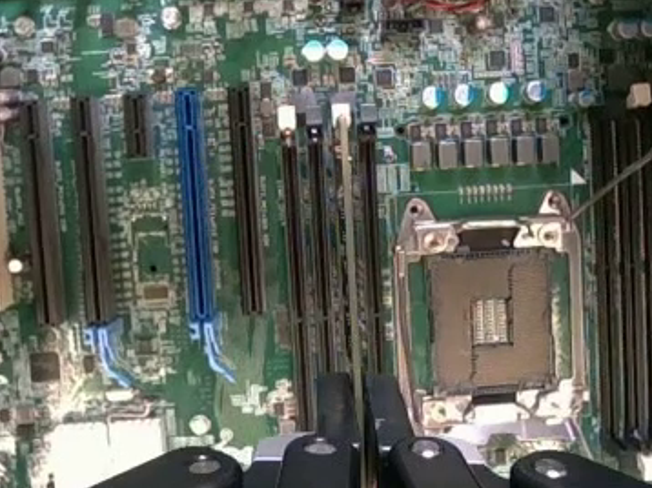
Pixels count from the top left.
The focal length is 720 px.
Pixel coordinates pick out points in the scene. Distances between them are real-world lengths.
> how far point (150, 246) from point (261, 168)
Approximately 2.2in.
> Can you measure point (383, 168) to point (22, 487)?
It's about 7.8in.
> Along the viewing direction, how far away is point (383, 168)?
The camera is 11.4in from point (383, 168).
